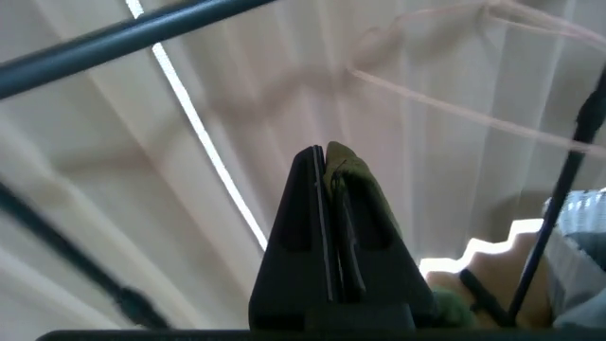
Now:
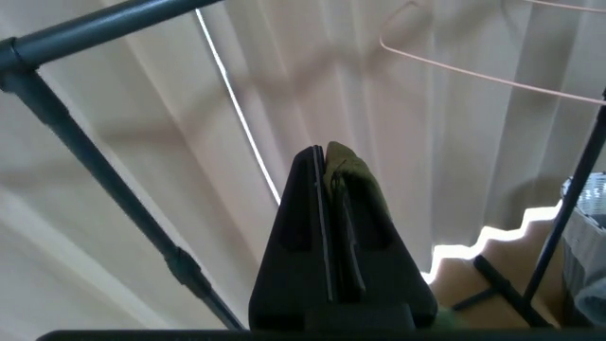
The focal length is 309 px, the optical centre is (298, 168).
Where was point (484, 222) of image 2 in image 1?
[470, 234]
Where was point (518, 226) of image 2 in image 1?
[505, 239]
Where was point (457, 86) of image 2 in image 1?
[434, 105]
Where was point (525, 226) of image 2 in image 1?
[513, 239]
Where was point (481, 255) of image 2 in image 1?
[467, 268]
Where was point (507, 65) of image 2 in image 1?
[485, 83]
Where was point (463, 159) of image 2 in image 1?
[445, 175]
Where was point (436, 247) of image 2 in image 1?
[422, 260]
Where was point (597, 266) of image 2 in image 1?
[578, 289]
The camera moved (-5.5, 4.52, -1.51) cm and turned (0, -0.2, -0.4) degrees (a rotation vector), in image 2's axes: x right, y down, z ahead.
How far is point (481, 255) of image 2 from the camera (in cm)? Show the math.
Match in image 1: (467, 268)
Lens distortion: small
Without the rotation = (467, 268) rotated by (0, 0.2, 0.4) degrees = (468, 269)
Parallax in y = 269 - 255 = 14 px
Pixels from centre = 269 - 168 = 101 px
Depth = (focal length · move down - pixels from centre · move ahead) / parallax = (309 · 4.52 - 101 · (-1.51)) / 14 = (1396.68 - (-152.51)) / 14 = 1549.19 / 14 = 110.7 cm
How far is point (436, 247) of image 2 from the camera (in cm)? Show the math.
Match in image 1: (422, 260)
Lens distortion: small
Without the rotation = (422, 260) rotated by (0, 0.2, 0.4) degrees = (423, 261)
Parallax in y = 261 - 247 = 14 px
Pixels from centre = 261 - 168 = 93 px
Depth = (focal length · move down - pixels from centre · move ahead) / parallax = (309 · 4.52 - 93 · (-1.51)) / 14 = (1396.68 - (-140.43)) / 14 = 1537.11 / 14 = 109.8 cm
